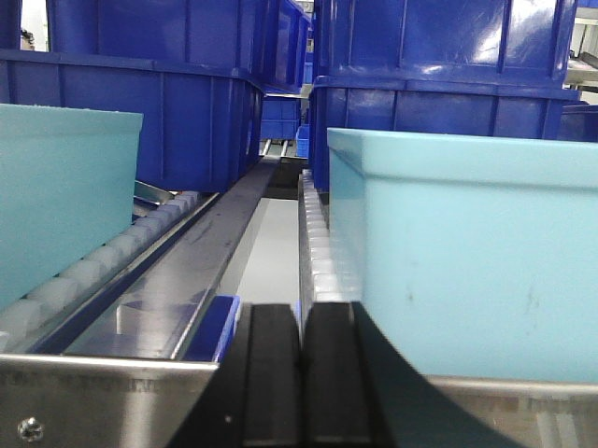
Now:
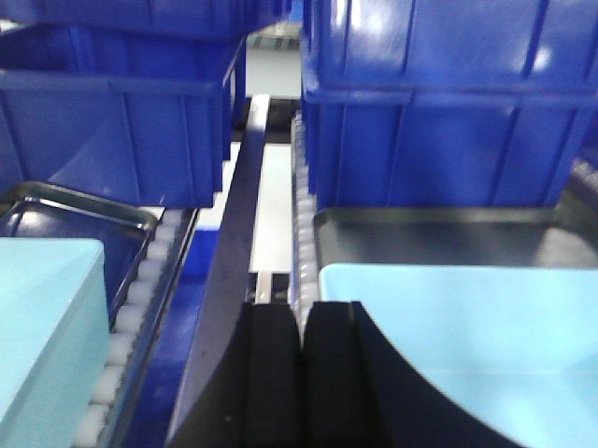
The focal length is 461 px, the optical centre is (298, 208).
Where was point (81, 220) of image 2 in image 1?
hidden
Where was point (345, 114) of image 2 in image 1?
[349, 97]
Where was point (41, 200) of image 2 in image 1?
hidden
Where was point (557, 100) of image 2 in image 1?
[529, 89]
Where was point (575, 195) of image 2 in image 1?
hidden
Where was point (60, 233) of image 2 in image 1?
hidden
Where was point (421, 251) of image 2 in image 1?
hidden
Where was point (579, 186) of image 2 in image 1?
hidden
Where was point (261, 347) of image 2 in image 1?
on the gripper
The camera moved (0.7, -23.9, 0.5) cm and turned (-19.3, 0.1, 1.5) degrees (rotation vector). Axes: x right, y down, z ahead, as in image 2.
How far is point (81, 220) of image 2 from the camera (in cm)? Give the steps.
Match in image 1: hidden, so can't triangulate
Estimated depth ≈ 57.7 cm
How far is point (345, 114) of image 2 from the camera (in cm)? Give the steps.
Match in image 1: (349, 97)
Lens distortion: small
Corrected for the turn = (349, 97) rotated by (19.3, -0.1, -1.5) degrees = (351, -91)
Disparity in y = -91 - 114 = -205 px
Pixels from centre = -91 - 208 = -299 px
Depth = (focal length * move down - pixels from centre * move ahead) / disparity = (461 * (-23.9) - (-299) * 0.5) / (-205) = (-11017.9 - (-149.5)) / (-205) = -10868.4 / (-205) = 53.0 cm
